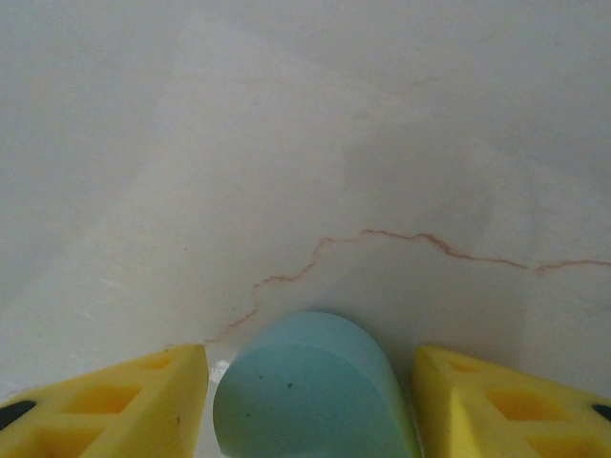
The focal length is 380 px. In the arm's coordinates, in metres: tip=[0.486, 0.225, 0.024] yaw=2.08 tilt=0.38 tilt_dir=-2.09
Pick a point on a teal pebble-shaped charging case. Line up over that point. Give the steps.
Teal pebble-shaped charging case: pixel (310, 396)
Going straight down, the gripper lands at: (309, 363)
Offset right in the picture ≈ 0.005 m
Offset up in the picture ≈ 0.006 m (measured in the arm's xy plane; from this camera angle, the point appears below the landing spot)
Picture right, in the arm's axes = (cos(yaw), sin(yaw)) = (cos(2.08), sin(2.08)) = (-0.487, 0.873)
Picture up, in the arm's axes = (-sin(yaw), cos(yaw)) = (-0.873, -0.487)
Move = offset right · picture right + offset up · picture up = 0.005 · (-0.487, 0.873) + 0.006 · (-0.873, -0.487) = (-0.008, 0.001) m
Target = tip + move = (0.486, 0.225) + (-0.008, 0.001) = (0.478, 0.226) m
Distance to move = √((-0.008)² + 0.001²) = 0.008 m
Lined up before the move (within 0.02 m)? 0.008 < 0.02, so yes
